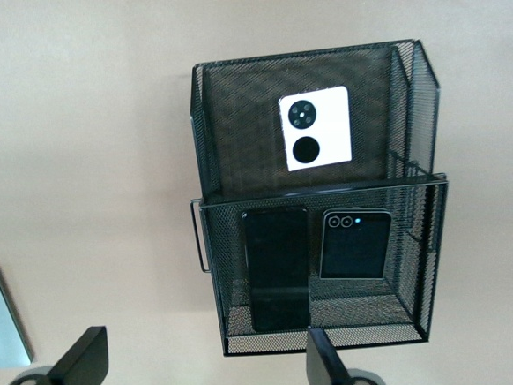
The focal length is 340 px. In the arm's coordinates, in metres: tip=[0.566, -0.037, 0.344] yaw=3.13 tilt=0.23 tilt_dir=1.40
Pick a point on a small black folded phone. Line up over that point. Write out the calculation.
Small black folded phone: at (353, 244)
Where the gripper would land: (231, 174)
Gap right in the picture ≈ 0.138 m
Gap up in the picture ≈ -0.046 m
Picture right, in the arm's axes = (cos(yaw), sin(yaw)) = (cos(3.13), sin(3.13)) = (-1.000, 0.012)
Picture up, in the arm's axes = (-sin(yaw), cos(yaw)) = (-0.012, -1.000)
Move = gap right * picture right + gap up * picture up = 0.138 * (-1.000, 0.012) + (-0.046) * (-0.012, -1.000) = (-0.137, 0.048) m
Target = tip + move = (0.566, -0.037) + (-0.137, 0.048) = (0.429, 0.011) m
Distance to move = sqrt((-0.137)^2 + 0.048^2) = 0.145 m
Lined up to begin with (within 0.02 m)? 0.145 >= 0.02, so no
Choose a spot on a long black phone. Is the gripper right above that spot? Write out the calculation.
Long black phone: at (275, 267)
Where the gripper would land: (231, 174)
Gap right in the picture ≈ 0.054 m
Gap up in the picture ≈ -0.079 m
Picture right, in the arm's axes = (cos(yaw), sin(yaw)) = (cos(3.13), sin(3.13)) = (-1.000, 0.012)
Picture up, in the arm's axes = (-sin(yaw), cos(yaw)) = (-0.012, -1.000)
Move = gap right * picture right + gap up * picture up = 0.054 * (-1.000, 0.012) + (-0.079) * (-0.012, -1.000) = (-0.053, 0.080) m
Target = tip + move = (0.566, -0.037) + (-0.053, 0.080) = (0.513, 0.043) m
Distance to move = sqrt((-0.053)^2 + 0.080^2) = 0.096 m
Lined up (within 0.02 m)? 0.096 >= 0.02, so no
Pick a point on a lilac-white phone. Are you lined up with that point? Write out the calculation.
Lilac-white phone: at (315, 129)
Where the gripper would land: (231, 174)
Gap right in the picture ≈ 0.098 m
Gap up in the picture ≈ 0.071 m
Picture right, in the arm's axes = (cos(yaw), sin(yaw)) = (cos(3.13), sin(3.13)) = (-1.000, 0.012)
Picture up, in the arm's axes = (-sin(yaw), cos(yaw)) = (-0.012, -1.000)
Move = gap right * picture right + gap up * picture up = 0.098 * (-1.000, 0.012) + 0.071 * (-0.012, -1.000) = (-0.099, -0.070) m
Target = tip + move = (0.566, -0.037) + (-0.099, -0.070) = (0.467, -0.107) m
Distance to move = sqrt((-0.099)^2 + (-0.070)^2) = 0.121 m
Lined up (within 0.02 m)? 0.121 >= 0.02, so no
